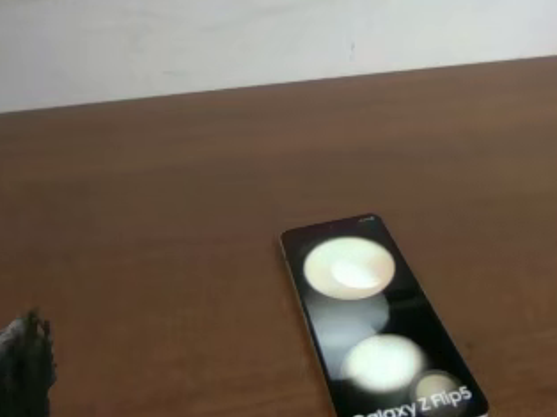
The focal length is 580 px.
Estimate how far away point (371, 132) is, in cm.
52.1
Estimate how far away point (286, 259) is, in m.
0.368
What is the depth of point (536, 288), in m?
0.343
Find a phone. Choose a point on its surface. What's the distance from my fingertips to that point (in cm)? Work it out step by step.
Where the fingertips would meet: pixel (323, 359), depth ≈ 9.5 cm
Phone: pixel (408, 400), depth ≈ 27.4 cm
Ahead = object depth − fingertip depth = 27.4 − 9.5 = 17.9 cm
Right of the fingertips ≈ 3.9 cm
Down from the fingertips ≈ 8.3 cm
Total distance = √(ahead² + right² + down²) = √(17.9² + 3.9² + 8.3²) = 20.1 cm
